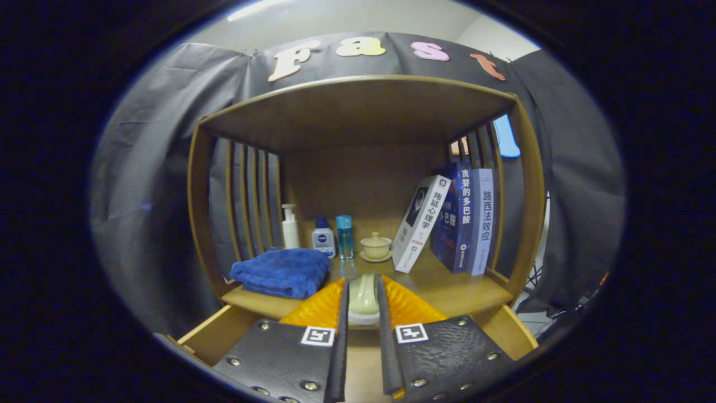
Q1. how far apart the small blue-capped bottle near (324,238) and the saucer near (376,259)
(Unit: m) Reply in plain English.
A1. The distance of the small blue-capped bottle near (324,238) from the saucer near (376,259) is about 0.157 m.

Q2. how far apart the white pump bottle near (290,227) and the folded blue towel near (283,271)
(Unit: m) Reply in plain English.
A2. The distance of the white pump bottle near (290,227) from the folded blue towel near (283,271) is about 0.222 m.

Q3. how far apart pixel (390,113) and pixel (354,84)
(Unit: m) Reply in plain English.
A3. The distance of pixel (390,113) from pixel (354,84) is about 0.121 m.

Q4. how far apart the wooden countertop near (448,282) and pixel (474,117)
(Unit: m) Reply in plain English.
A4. The distance of the wooden countertop near (448,282) from pixel (474,117) is about 0.396 m.

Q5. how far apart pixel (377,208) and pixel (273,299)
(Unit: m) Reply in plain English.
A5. The distance of pixel (377,208) from pixel (273,299) is about 0.400 m.

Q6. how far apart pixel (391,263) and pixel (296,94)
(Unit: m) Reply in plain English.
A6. The distance of pixel (391,263) from pixel (296,94) is about 0.467 m.

